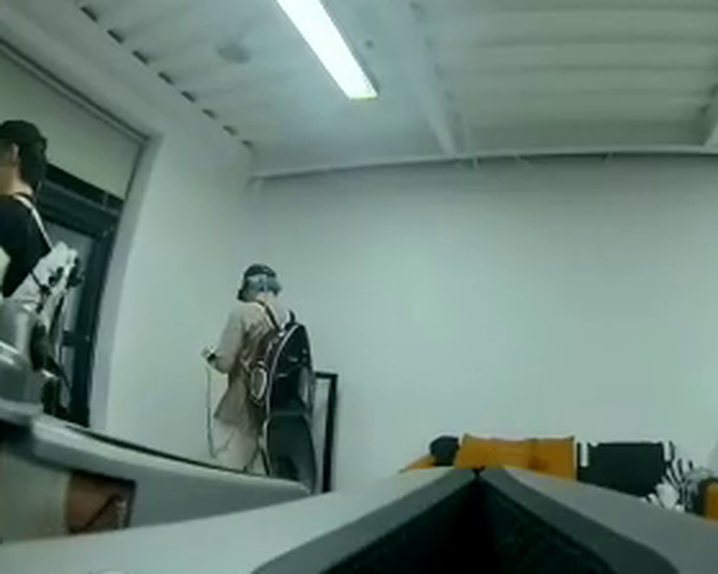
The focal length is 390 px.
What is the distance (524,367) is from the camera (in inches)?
85.83

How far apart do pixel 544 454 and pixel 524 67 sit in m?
2.20

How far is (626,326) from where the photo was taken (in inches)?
75.72

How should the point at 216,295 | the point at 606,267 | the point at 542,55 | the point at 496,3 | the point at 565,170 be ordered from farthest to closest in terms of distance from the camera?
the point at 216,295 > the point at 565,170 > the point at 606,267 > the point at 542,55 > the point at 496,3

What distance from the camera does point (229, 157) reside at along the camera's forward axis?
3.20m

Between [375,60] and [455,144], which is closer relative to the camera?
[375,60]

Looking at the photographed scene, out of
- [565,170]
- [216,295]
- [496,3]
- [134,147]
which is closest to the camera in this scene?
[496,3]

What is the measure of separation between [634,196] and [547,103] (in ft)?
2.78

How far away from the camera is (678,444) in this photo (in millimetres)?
1635

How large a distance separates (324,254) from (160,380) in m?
1.47

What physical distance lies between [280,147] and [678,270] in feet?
10.47

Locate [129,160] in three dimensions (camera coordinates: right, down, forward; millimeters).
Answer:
(-1665, -861, 2675)

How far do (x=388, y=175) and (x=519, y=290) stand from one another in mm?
1348

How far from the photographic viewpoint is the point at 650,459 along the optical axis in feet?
5.39

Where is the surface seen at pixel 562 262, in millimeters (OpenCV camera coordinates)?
(1263, -153, 2191)

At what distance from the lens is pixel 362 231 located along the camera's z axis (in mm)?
2916

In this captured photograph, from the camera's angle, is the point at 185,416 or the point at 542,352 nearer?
the point at 542,352

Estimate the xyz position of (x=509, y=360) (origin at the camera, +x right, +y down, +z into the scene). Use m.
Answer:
(0.902, 0.462, 2.236)

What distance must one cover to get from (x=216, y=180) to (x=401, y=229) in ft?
5.06

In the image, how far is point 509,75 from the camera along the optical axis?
1933mm

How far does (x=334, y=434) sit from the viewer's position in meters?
2.68

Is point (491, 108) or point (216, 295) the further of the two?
point (216, 295)

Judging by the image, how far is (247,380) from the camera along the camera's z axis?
1857 millimetres
